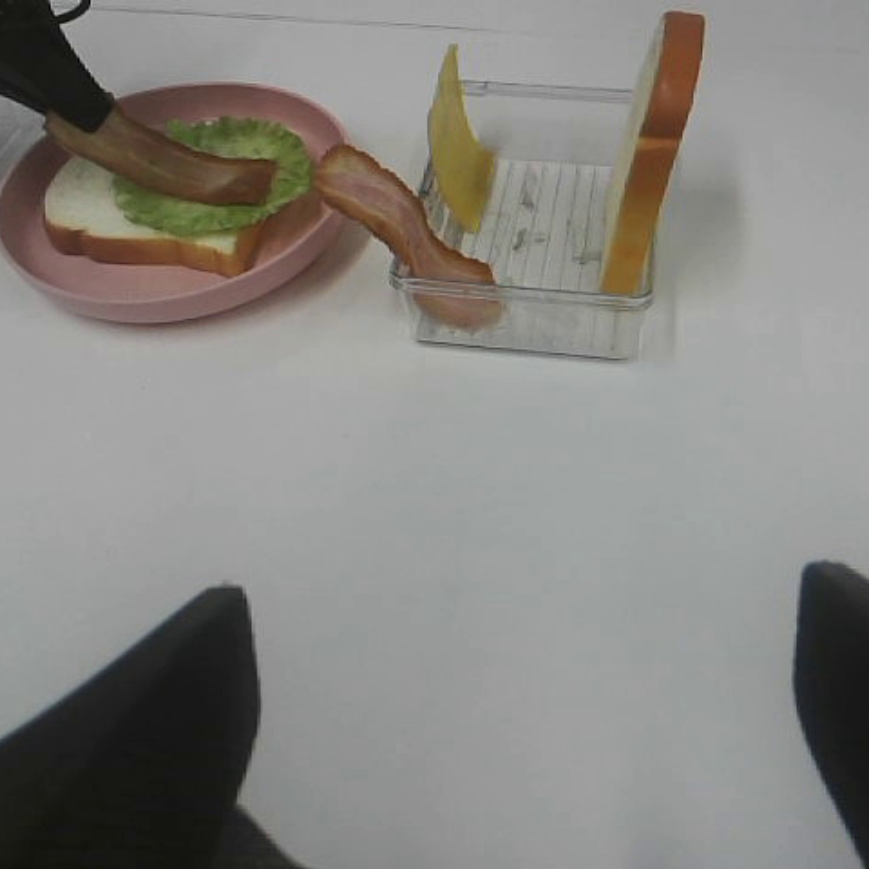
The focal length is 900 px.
Where does the slice seen at (667, 82) sit laterally compared with the fingertips (cm)?
8.0 cm to the right.
If the hand keeps moving straight where it points, how far until the fingertips are level with the slice seen at (667, 82) (cm)?
About 34.9 cm.
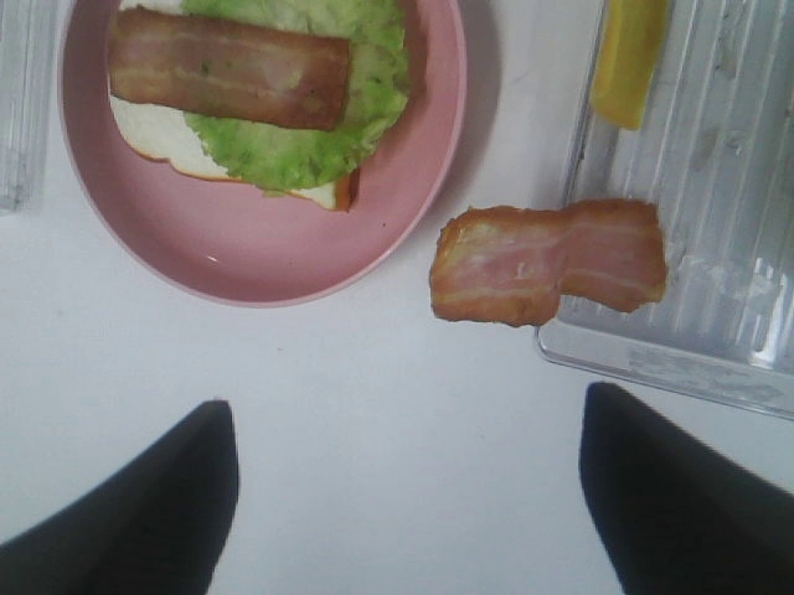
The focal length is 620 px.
Where does the bacon seen at (211, 67) sit laterally compared with the fingertips (cm)?
8.0 cm to the left.
If the hand keeps moving straight where it points, how far until the fingertips are level with the plate seen at (232, 244) (cm)?
About 20.7 cm.
